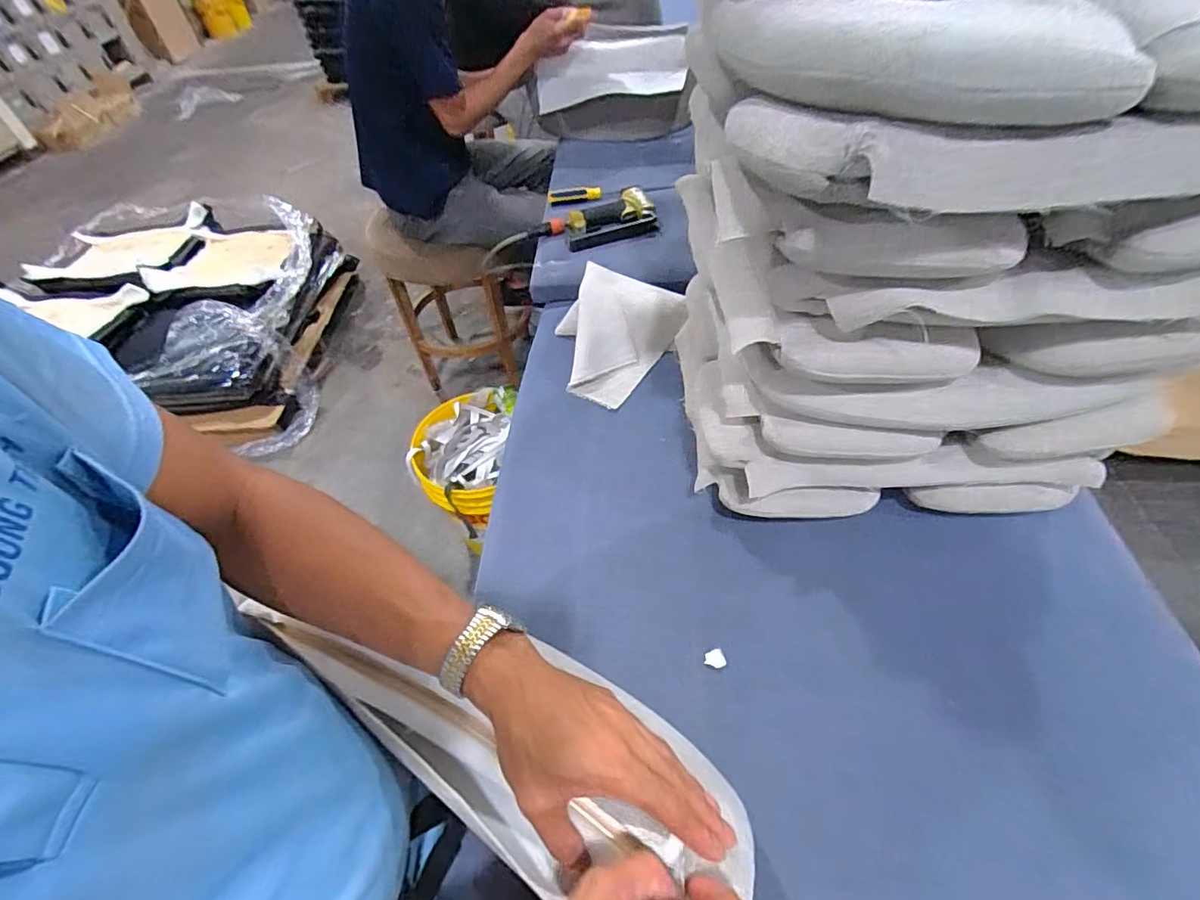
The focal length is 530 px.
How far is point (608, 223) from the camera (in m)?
1.022
